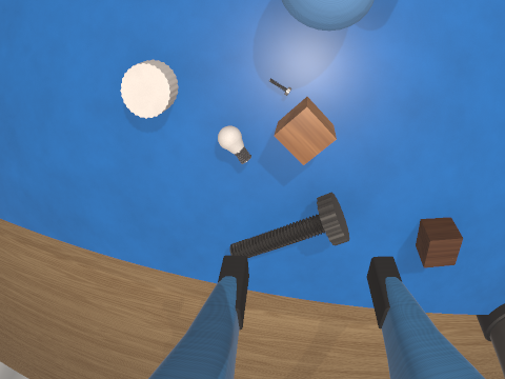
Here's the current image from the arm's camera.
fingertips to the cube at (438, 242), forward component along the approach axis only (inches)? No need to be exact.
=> 5
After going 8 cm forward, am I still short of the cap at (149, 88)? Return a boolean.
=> true
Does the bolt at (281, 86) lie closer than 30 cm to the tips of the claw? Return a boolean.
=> true
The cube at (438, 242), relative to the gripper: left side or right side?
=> right
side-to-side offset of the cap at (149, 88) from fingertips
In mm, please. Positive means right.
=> -126
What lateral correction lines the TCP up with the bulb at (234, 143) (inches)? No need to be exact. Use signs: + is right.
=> -2
